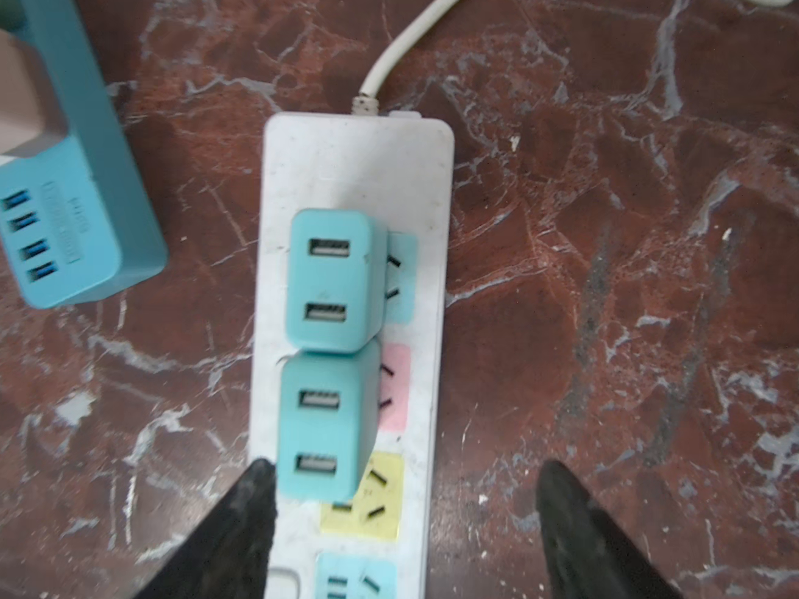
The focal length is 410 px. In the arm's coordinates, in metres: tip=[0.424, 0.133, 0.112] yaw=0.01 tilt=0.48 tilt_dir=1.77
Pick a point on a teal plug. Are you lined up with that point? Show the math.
Teal plug: at (323, 425)
Spot straight below the gripper: (414, 377)
Offset right in the picture ~ -0.024 m
Offset up in the picture ~ 0.000 m
Picture right, in the arm's axes = (cos(yaw), sin(yaw)) = (cos(0.01), sin(0.01)) = (1.000, 0.010)
Picture up, in the arm's axes = (-sin(yaw), cos(yaw)) = (-0.010, 1.000)
Move = offset right * picture right + offset up * picture up = -0.024 * (1.000, 0.010) + 0.000 * (-0.010, 1.000) = (-0.024, 0.000) m
Goal = tip + move = (0.424, 0.133) + (-0.024, 0.000) = (0.400, 0.133) m
Distance to move = sqrt((-0.024)**2 + 0.000**2) = 0.024 m
Lined up (within 0.02 m)? 0.024 >= 0.02, so no
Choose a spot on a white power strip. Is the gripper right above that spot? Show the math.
White power strip: at (356, 159)
Spot straight below the gripper: (414, 377)
Offset right in the picture ~ -0.023 m
Offset up in the picture ~ 0.083 m
Picture right, in the arm's axes = (cos(yaw), sin(yaw)) = (cos(0.01), sin(0.01)) = (1.000, 0.010)
Picture up, in the arm's axes = (-sin(yaw), cos(yaw)) = (-0.010, 1.000)
Move = offset right * picture right + offset up * picture up = -0.023 * (1.000, 0.010) + 0.083 * (-0.010, 1.000) = (-0.024, 0.083) m
Goal = tip + move = (0.424, 0.133) + (-0.024, 0.083) = (0.400, 0.216) m
Distance to move = sqrt((-0.024)**2 + 0.083**2) = 0.086 m
Lined up (within 0.02 m)? 0.086 >= 0.02, so no
